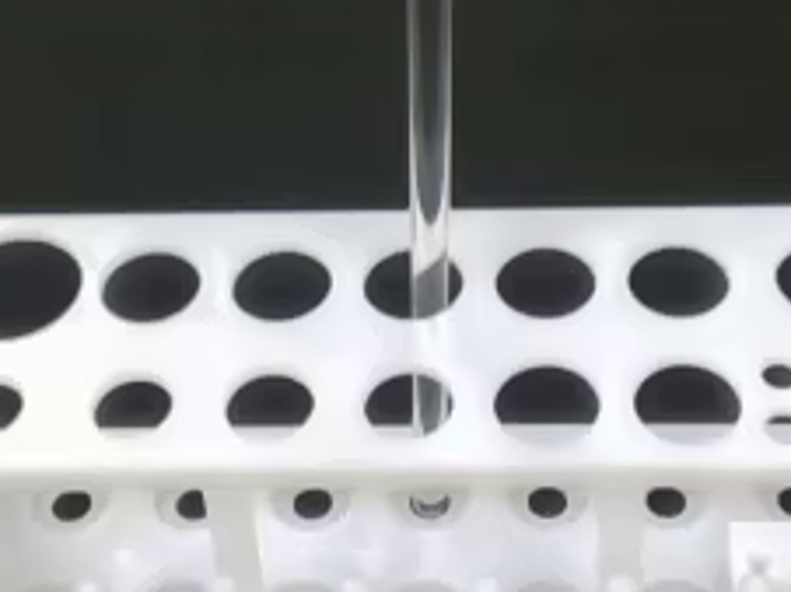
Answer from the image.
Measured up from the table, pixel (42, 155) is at 0.0 centimeters.
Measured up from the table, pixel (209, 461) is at 9.0 centimeters.
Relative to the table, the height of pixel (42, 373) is 8.9 centimeters.
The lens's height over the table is 44.2 centimeters.
